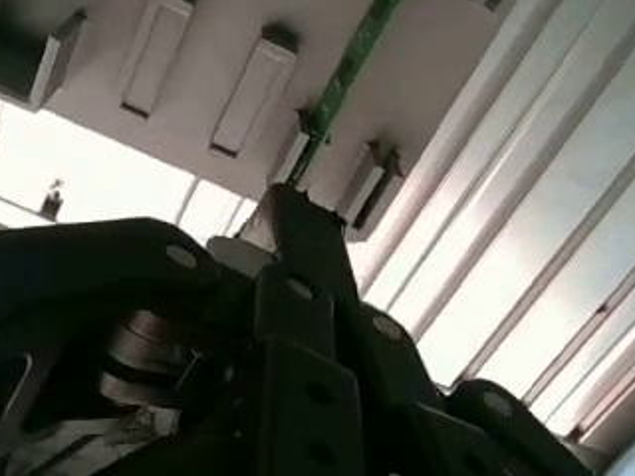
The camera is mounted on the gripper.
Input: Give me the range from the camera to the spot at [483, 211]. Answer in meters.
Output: Around 0.391m
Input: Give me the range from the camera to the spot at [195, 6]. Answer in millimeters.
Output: Around 331mm
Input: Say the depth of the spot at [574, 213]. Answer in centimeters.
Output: Around 39.3cm
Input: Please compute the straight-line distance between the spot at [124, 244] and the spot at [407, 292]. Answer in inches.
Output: Around 12.3in
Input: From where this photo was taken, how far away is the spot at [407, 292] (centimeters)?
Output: Around 41.3cm
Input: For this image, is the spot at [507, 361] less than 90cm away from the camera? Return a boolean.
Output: True
